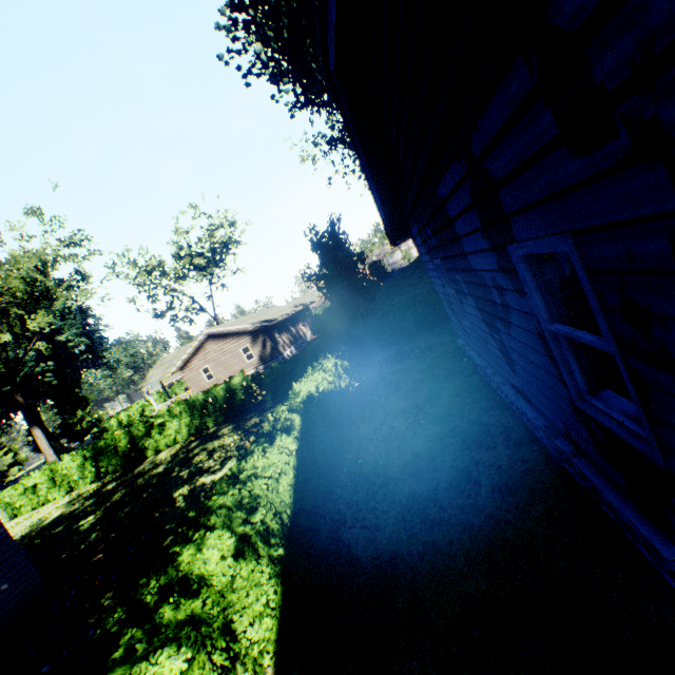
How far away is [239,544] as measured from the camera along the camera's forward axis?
457 cm

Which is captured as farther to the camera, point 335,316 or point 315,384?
point 335,316

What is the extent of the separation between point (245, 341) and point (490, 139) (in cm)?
3274

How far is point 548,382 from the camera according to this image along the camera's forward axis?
360cm

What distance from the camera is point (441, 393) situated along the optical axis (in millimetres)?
9641

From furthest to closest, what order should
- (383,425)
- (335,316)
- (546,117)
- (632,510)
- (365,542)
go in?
(335,316) → (383,425) → (365,542) → (632,510) → (546,117)

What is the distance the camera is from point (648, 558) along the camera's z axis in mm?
3396

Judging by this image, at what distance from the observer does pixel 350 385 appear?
521 inches

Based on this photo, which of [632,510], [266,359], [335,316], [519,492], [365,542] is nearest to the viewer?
[632,510]

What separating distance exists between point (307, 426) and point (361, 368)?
9066mm

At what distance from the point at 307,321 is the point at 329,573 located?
1704 inches

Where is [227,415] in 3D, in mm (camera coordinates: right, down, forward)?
(-6725, 4730, 20594)

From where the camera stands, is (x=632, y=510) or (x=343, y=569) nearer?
(x=632, y=510)

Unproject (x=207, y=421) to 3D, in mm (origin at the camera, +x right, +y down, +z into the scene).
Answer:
(-8050, 5182, 20859)

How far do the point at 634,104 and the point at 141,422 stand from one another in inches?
991

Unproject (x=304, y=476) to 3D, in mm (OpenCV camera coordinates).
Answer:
(-683, 2849, 6934)

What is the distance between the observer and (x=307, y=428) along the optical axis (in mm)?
8250

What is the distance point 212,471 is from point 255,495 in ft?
28.4

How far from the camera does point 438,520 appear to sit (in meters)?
5.29

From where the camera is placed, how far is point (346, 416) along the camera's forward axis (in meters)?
11.7

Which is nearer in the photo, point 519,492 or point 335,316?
point 519,492

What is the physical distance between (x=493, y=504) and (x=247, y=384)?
1735 centimetres

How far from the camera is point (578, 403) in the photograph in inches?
118
